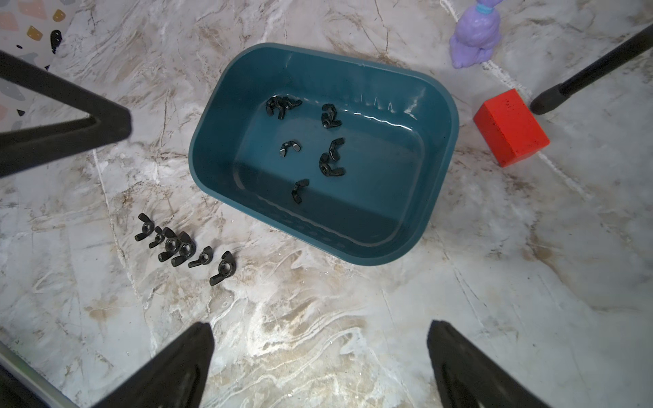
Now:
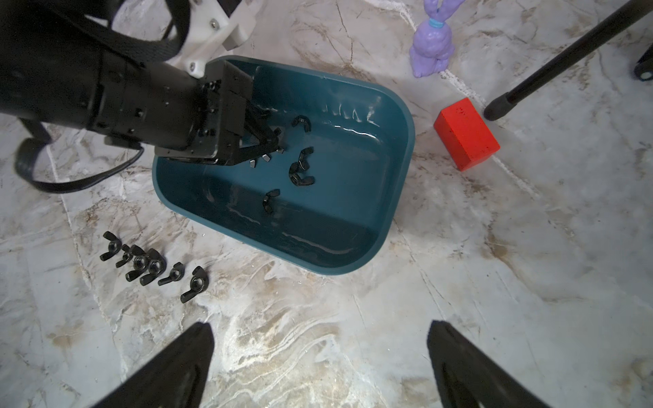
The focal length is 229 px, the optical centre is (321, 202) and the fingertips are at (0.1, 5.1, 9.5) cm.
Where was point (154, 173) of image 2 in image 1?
[191, 156]
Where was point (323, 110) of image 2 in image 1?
[357, 100]
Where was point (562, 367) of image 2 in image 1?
[612, 381]
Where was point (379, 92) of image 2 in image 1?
[421, 81]
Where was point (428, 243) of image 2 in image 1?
[463, 241]
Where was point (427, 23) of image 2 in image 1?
[474, 9]
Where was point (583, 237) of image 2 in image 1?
[641, 243]
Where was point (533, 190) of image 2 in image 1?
[584, 190]
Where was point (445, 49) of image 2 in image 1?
[491, 37]
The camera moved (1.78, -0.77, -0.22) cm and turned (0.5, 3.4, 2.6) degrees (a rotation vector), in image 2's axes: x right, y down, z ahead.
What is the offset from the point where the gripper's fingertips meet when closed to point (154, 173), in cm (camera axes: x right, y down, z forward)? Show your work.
Match in image 1: (191, 156)
Lens distortion: small
Corrected for the turn = (191, 156) rotated by (-0.5, -3.4, -2.6) degrees = (171, 163)
Parallax in x = 171 - 154 = 17 px
Pixels from centre = 171 - 321 = -150 px
Depth = (focal length * move right - pixels from centre * move ahead) / parallax = (229 * 1.78 - (-150) * (-0.22)) / 17 = (407.62 - 33) / 17 = 374.62 / 17 = 22.0 cm
Right of the camera ~ -16.0 cm
Down from the camera ~ -2.6 cm
From the fingertips = (right, down, depth) - fingertips = (-16.0, -2.6, 22.0) - (0.1, 5.1, 9.5) = (-16.1, -7.7, 12.5) cm
Would the fingertips close on that exact spot? no
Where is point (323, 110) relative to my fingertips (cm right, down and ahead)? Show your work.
Match in image 1: (357, 100)
Lens distortion: small
Corrected for the turn = (357, 100) rotated by (-0.5, -3.4, -2.6) degrees = (339, 102)
Parallax in x = 339 - 323 = 16 px
Pixels from centre = 339 - 321 = 18 px
Depth = (focal length * move right - pixels from centre * move ahead) / parallax = (229 * 1.78 - 18 * (-0.22)) / 16 = (407.62 - (-3.96)) / 16 = 411.58 / 16 = 25.7 cm
Right of the camera ~ 0.3 cm
Down from the camera ~ -9.7 cm
From the fingertips = (right, down, depth) - fingertips = (0.3, -9.7, 25.7) - (0.1, 5.1, 9.5) = (0.2, -14.8, 16.2) cm
Would the fingertips close on that exact spot? no
